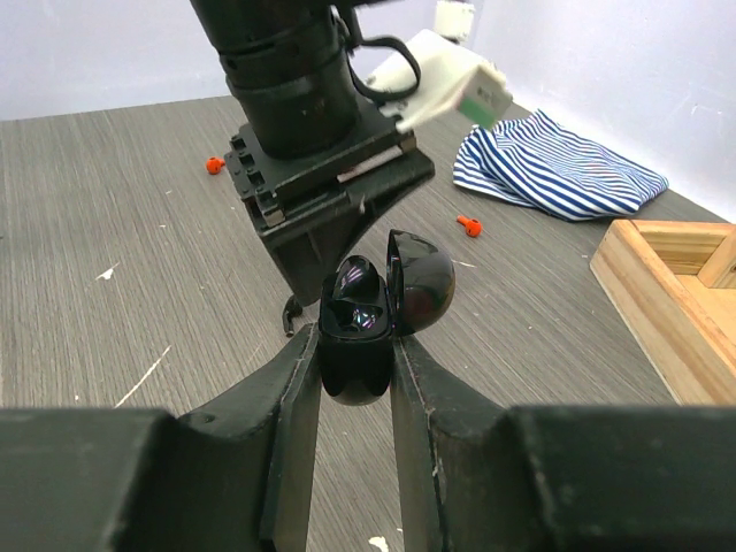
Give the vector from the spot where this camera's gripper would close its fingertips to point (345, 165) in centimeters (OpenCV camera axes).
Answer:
(-0.6, -7.5, 7.2)

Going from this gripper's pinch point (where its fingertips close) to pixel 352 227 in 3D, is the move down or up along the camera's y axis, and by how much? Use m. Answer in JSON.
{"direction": "up", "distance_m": 0.049}

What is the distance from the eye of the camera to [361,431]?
27.2 centimetres

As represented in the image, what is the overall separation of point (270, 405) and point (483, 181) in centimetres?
44.2

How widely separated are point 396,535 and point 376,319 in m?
0.16

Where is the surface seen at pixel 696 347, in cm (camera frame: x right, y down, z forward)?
(21.8, 4.3, 29.1)

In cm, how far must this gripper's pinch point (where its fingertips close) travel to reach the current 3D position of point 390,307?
2.7

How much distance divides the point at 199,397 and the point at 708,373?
1.047 feet

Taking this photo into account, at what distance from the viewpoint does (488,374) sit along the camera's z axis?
31.1 centimetres

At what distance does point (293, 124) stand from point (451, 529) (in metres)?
0.19

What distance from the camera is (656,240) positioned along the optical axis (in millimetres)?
374

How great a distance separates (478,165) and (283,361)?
43.6 centimetres

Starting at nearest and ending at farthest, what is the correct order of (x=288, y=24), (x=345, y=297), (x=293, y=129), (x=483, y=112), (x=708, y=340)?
(x=345, y=297)
(x=288, y=24)
(x=293, y=129)
(x=483, y=112)
(x=708, y=340)

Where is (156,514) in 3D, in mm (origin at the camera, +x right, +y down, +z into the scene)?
(-18, 20, 38)

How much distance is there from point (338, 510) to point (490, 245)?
0.27 meters

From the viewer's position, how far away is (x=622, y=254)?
363 mm

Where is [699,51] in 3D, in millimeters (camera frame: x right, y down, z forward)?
(380, -259, 503)

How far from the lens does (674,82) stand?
20.93 inches

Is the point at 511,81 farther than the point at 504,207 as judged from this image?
Yes

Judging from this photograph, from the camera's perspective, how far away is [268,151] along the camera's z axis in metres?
0.23

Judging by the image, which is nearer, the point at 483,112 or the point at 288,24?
the point at 288,24

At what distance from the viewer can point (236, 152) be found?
0.26m

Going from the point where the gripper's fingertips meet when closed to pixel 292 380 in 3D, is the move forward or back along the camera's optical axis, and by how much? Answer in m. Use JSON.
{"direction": "back", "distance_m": 0.053}

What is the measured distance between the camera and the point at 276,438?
70mm

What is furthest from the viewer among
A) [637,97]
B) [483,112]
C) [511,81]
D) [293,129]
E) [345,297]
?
[511,81]

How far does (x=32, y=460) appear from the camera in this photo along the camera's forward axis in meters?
0.03

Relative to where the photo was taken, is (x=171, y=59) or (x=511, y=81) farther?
(x=511, y=81)
